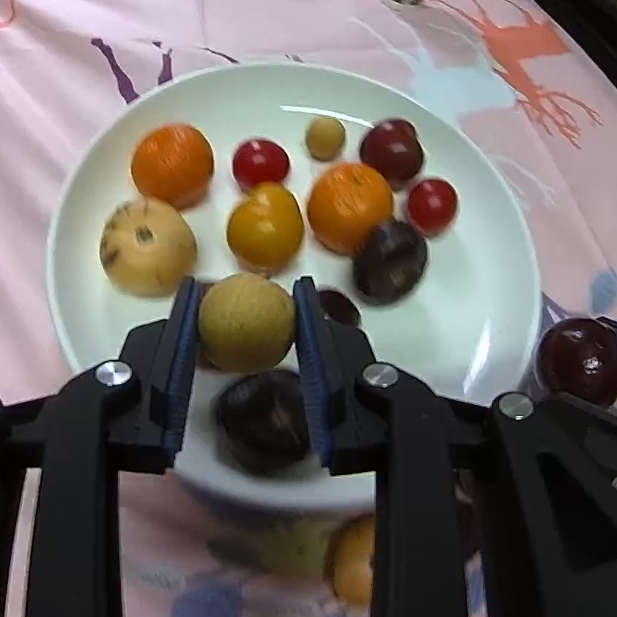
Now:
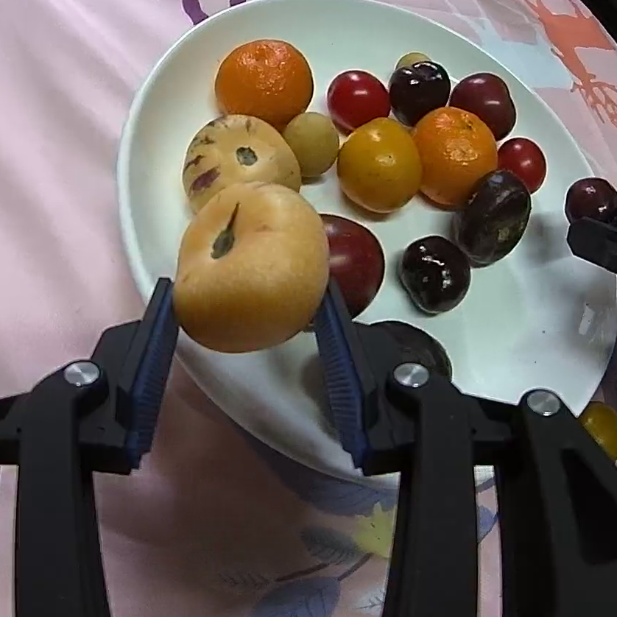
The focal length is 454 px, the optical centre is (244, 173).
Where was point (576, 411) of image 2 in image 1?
hidden
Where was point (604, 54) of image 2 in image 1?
[557, 60]
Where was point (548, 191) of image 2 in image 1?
[465, 224]
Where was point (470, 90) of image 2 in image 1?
[378, 138]
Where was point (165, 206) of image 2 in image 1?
[88, 279]
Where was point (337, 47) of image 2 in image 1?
[251, 111]
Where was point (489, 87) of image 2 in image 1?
[396, 133]
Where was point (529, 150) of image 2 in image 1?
[438, 189]
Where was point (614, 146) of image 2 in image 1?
[561, 159]
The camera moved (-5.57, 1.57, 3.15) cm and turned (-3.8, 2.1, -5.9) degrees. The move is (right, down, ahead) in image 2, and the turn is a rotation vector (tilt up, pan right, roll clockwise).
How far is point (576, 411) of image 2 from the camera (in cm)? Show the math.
In image 1: hidden, so can't triangulate
Depth by eye ≈ 12.7 cm
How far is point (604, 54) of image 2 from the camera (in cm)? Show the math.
In image 1: (557, 60)
Lens distortion: too large to triangulate
Depth by eye ≈ 35.2 cm
